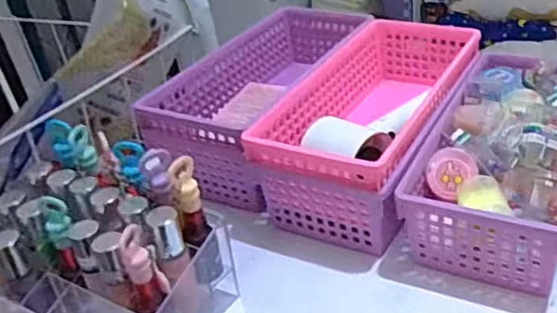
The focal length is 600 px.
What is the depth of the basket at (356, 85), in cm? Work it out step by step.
Edges: (248, 160), (479, 34)
Actual size ≈ 23.5 cm
Size in the image = √((479 − 248)² + (160 − 34)²) = 263 px
Distance from the camera = focal length × actual size ÷ size in the image = 600 × 23.5 ÷ 263 = 53.6 cm
